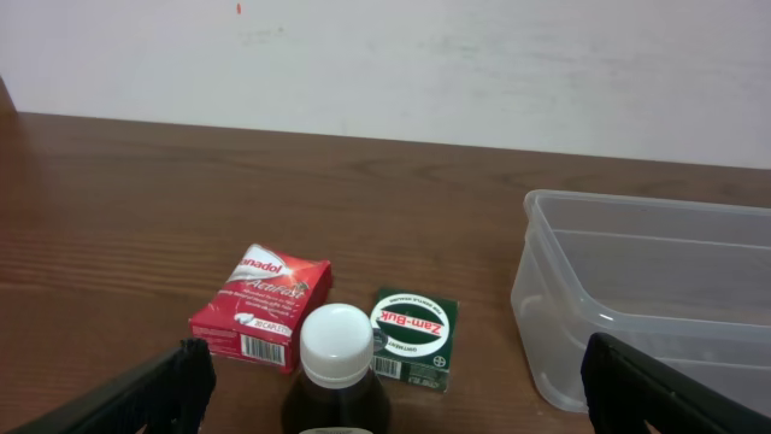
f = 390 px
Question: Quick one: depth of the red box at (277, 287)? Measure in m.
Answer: The depth is 0.280 m.

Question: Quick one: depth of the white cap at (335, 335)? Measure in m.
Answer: The depth is 0.158 m.

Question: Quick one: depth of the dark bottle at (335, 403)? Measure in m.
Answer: The depth is 0.164 m.

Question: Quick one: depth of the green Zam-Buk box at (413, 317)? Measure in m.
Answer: The depth is 0.280 m.

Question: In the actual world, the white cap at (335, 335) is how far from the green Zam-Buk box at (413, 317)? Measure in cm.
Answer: Straight line: 13.0 cm.

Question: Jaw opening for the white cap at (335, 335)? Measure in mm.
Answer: Somewhere near 29 mm.

